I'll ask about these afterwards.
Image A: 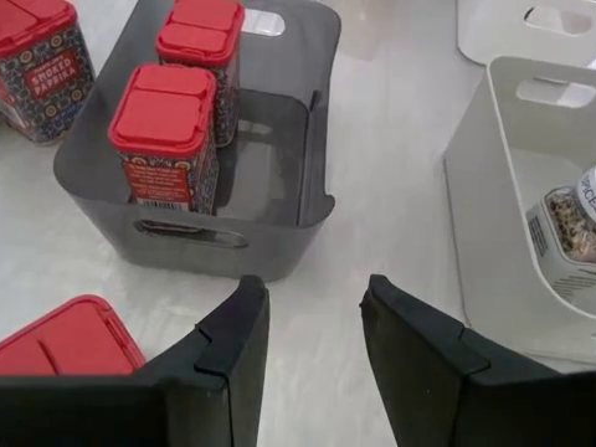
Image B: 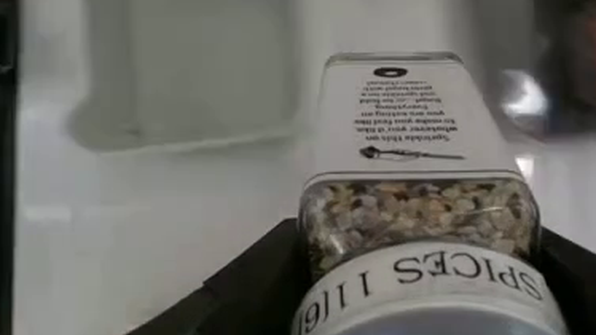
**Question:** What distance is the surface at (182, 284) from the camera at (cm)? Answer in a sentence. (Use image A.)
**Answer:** Looking through the camera, the surface at (182, 284) is about 25.0 cm away.

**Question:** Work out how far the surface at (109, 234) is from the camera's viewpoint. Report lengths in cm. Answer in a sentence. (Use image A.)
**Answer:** The range from the camera to the surface at (109, 234) is 21.6 cm.

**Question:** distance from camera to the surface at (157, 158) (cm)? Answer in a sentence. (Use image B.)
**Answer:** The camera is separated from the surface at (157, 158) by 38.2 cm.

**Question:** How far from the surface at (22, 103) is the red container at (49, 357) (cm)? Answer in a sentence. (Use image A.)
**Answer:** The actual distance between the red container at (49, 357) and the surface at (22, 103) is close to 19.3 cm.

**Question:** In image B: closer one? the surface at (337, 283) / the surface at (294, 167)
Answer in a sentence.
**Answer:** Of the surface at (337, 283) and the surface at (294, 167), the camera is closer to the surface at (337, 283).

